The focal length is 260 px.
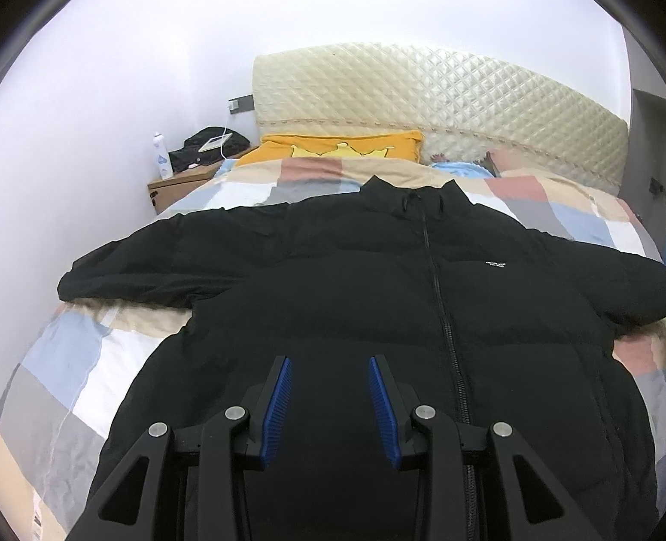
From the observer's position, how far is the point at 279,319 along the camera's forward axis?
0.255 m

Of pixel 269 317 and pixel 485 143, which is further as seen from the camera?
pixel 485 143

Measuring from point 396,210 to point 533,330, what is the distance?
11.56 inches

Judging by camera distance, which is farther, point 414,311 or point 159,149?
point 159,149

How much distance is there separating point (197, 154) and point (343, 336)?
1.196 m

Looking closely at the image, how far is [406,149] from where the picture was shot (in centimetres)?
77.1

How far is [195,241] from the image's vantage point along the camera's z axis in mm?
370

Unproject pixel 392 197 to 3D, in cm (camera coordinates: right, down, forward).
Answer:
(10.8, -13.3, 46.0)

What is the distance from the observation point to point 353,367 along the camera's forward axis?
0.204m

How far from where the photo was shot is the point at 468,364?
0.659ft

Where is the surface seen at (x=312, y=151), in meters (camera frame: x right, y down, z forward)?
(-0.065, -0.384, 0.790)

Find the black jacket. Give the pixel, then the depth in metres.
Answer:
[378,294], 0.271 metres

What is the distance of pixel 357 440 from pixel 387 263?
21.6cm

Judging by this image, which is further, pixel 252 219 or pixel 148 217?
pixel 148 217

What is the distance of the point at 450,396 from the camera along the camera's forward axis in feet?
0.585

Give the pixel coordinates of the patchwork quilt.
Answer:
(78,363)

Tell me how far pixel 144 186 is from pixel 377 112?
1.066 m

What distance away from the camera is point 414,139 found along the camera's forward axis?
0.834 m

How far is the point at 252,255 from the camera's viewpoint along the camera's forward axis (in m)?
0.354
